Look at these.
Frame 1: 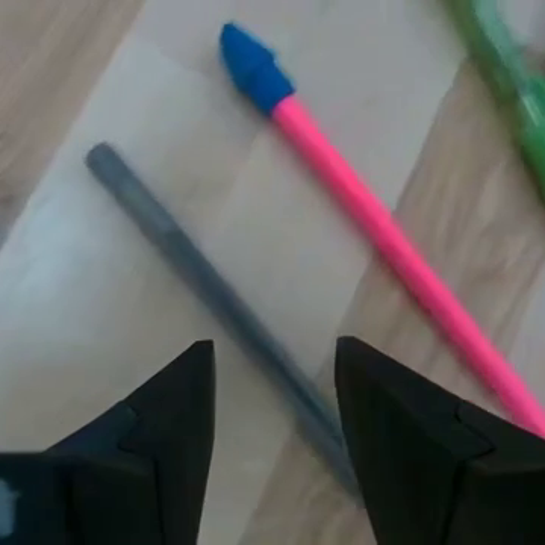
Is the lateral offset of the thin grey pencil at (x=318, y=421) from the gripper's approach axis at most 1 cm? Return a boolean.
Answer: False
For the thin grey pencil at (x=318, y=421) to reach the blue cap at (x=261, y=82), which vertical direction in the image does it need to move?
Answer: up
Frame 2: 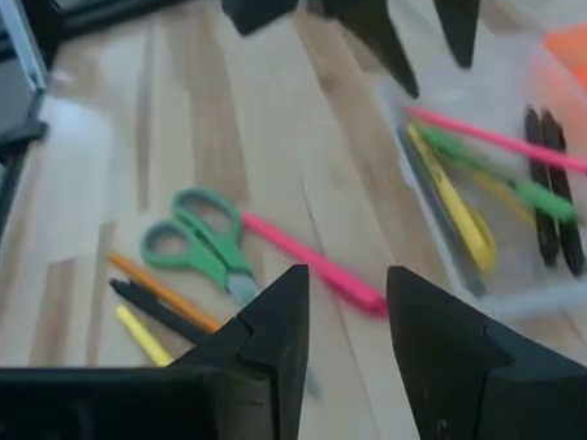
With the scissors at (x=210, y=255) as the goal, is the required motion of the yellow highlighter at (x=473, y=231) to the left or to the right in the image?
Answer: left
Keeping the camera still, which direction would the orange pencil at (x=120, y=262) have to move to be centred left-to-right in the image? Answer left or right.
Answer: right
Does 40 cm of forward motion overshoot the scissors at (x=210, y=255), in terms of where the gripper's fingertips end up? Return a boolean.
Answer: True
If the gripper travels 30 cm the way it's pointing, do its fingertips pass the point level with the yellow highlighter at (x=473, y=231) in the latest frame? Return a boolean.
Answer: True
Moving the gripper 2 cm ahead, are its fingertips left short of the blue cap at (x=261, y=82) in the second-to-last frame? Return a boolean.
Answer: True
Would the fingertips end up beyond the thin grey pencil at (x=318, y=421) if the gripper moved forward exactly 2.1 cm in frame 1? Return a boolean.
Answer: True
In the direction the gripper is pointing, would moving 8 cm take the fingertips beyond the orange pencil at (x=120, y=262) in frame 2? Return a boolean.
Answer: False
